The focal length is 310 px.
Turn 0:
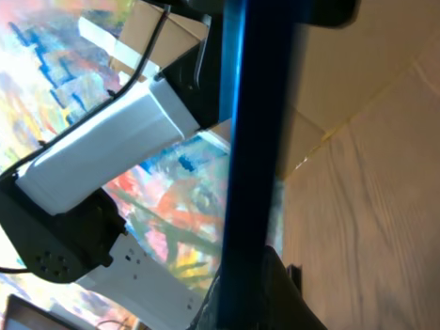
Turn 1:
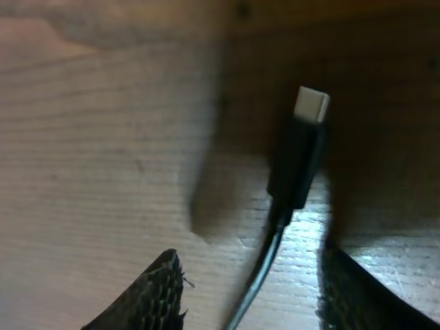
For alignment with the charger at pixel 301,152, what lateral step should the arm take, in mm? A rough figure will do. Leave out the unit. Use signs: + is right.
15
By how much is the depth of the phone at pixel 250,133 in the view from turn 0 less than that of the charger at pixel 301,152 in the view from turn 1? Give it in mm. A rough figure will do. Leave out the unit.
27
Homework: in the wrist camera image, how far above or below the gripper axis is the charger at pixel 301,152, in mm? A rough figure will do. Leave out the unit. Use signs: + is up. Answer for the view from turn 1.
40
